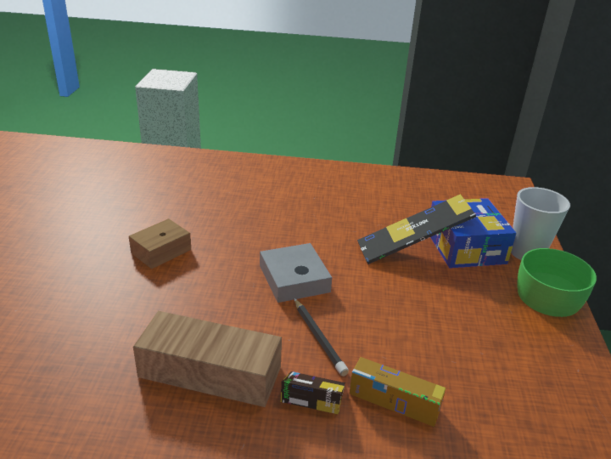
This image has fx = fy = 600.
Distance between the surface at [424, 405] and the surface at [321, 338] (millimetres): 139
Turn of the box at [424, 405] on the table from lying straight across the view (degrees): 25
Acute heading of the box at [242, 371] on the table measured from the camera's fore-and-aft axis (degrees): 78
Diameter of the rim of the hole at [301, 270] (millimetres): 18
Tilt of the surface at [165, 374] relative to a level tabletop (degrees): 90
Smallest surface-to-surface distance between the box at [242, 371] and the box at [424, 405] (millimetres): 76
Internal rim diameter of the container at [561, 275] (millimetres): 83
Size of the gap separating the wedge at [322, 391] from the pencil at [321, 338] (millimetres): 7
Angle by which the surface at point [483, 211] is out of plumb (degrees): 90
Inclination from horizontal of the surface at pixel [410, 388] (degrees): 1
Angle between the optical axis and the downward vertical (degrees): 57
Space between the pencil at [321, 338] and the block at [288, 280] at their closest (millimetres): 5
